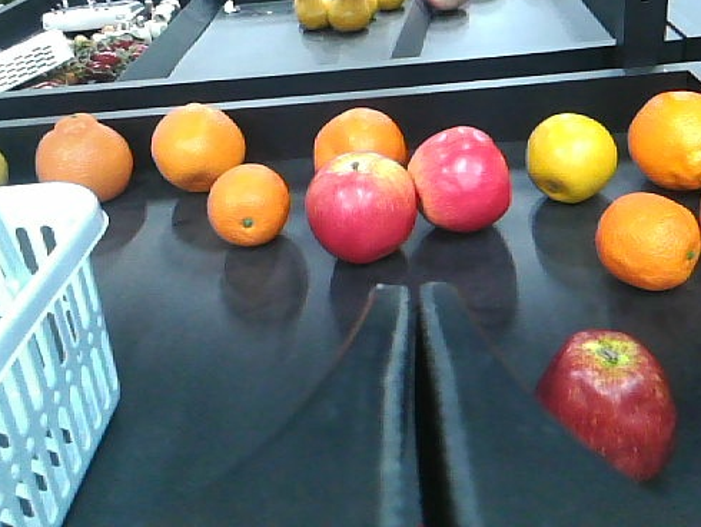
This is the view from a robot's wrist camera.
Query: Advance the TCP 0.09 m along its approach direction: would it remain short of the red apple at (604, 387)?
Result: Yes
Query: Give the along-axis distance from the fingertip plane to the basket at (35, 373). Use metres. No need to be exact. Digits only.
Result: 0.20
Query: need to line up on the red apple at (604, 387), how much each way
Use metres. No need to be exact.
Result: right by 0.10, then down by 0.17
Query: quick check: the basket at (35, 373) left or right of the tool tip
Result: left
